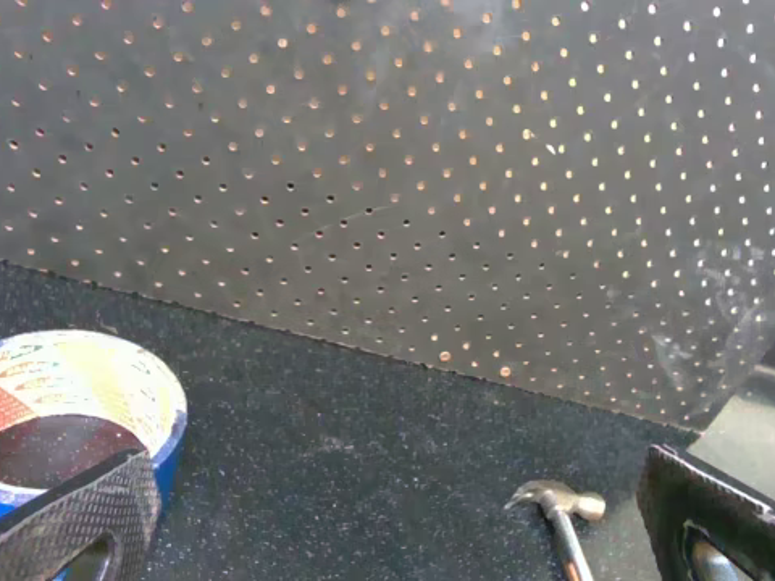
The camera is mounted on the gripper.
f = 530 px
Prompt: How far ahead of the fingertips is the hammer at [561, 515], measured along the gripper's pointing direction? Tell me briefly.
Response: Around 13.4cm to go.

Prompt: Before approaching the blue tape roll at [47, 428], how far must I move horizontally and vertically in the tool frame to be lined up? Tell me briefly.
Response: Move 16.8cm left and 9.8cm down.

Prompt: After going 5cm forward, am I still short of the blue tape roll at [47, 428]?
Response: yes

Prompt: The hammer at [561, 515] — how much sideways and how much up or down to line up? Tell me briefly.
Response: Just 9.0cm right and 18.0cm down.

